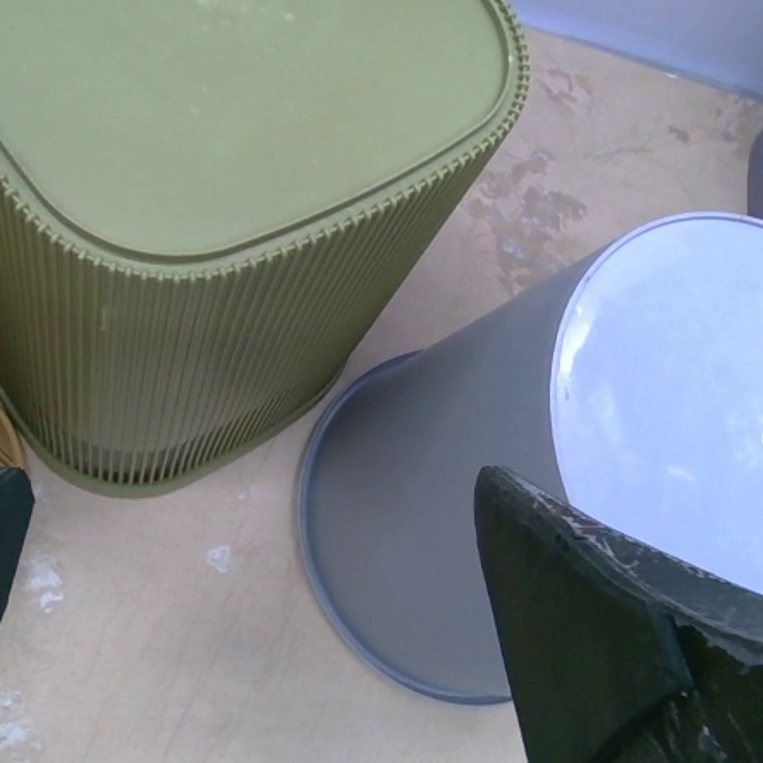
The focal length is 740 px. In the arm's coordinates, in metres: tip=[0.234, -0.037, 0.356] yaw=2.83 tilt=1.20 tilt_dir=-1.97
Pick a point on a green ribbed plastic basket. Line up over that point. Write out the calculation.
Green ribbed plastic basket: pixel (213, 110)
Going straight down, the gripper lands at: (153, 578)
Error right in the image: about -0.007 m (as if seen from straight overhead; perspective puts the point's pixel right of the landing spot)
Error up in the image: about 0.124 m
Image right, in the arm's axes = (cos(yaw), sin(yaw)) = (cos(2.83), sin(2.83)) = (-0.952, 0.307)
Image up, in the arm's axes = (-sin(yaw), cos(yaw)) = (-0.307, -0.952)
Move = error right * image right + error up * image up = -0.007 * (-0.952, 0.307) + 0.124 * (-0.307, -0.952) = (-0.031, -0.120) m
Target = tip + move = (0.234, -0.037) + (-0.031, -0.120) = (0.203, -0.157) m
Length of the move = sqrt((-0.031)^2 + (-0.120)^2) = 0.124 m
Lined up to begin with (within 0.02 m)? 0.124 >= 0.02, so no
